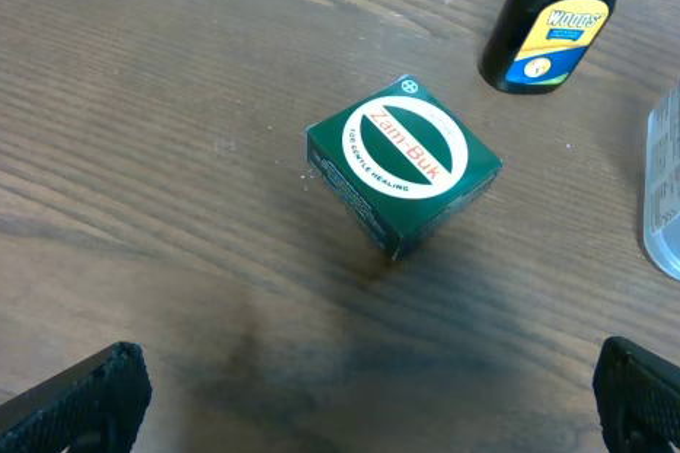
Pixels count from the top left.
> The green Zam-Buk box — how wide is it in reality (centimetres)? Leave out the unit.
6.4
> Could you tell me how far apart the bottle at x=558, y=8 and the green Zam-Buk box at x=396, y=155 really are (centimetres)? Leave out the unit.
10.6
